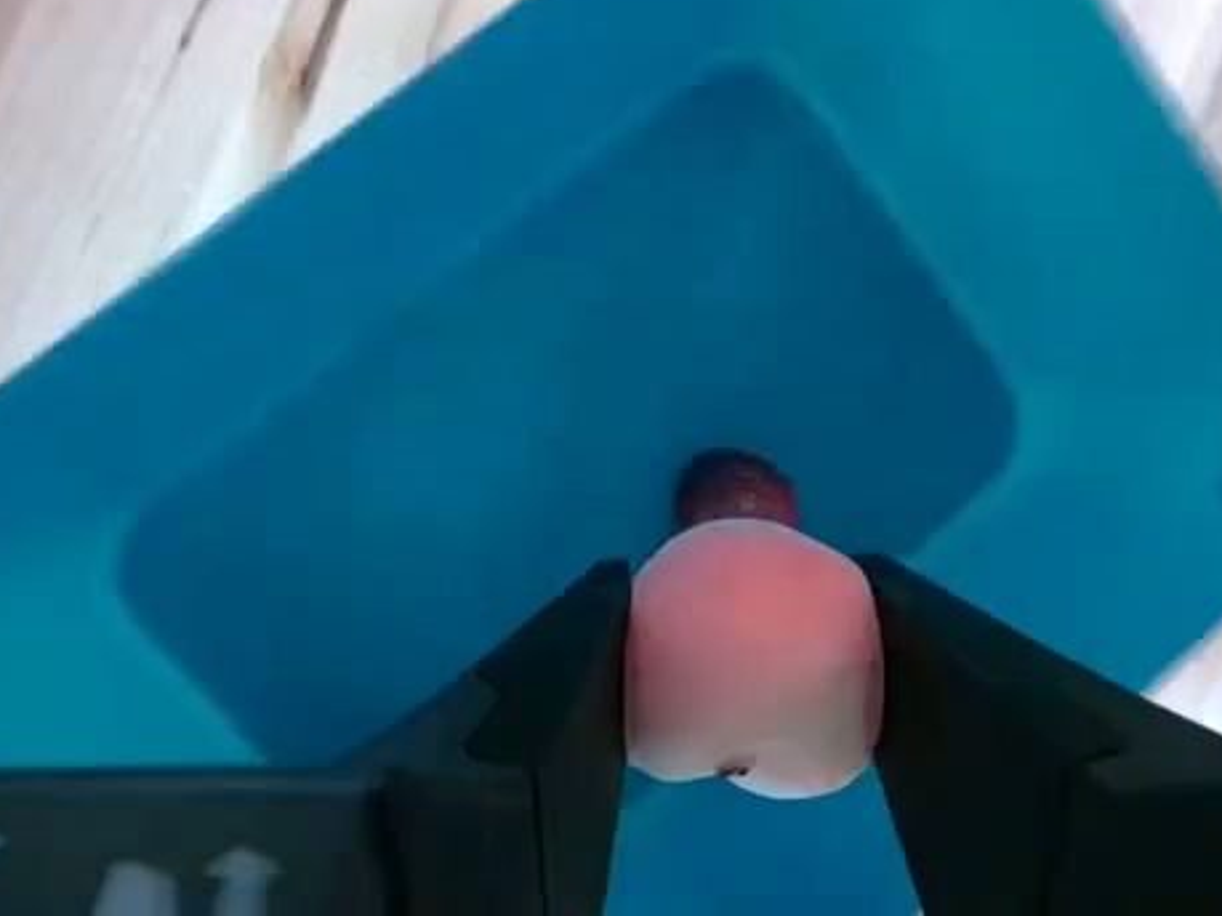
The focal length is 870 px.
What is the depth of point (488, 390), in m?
0.169
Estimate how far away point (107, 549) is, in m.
0.155
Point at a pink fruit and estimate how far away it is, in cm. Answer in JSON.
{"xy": [752, 637], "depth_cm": 8.9}
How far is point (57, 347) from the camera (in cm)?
9.6
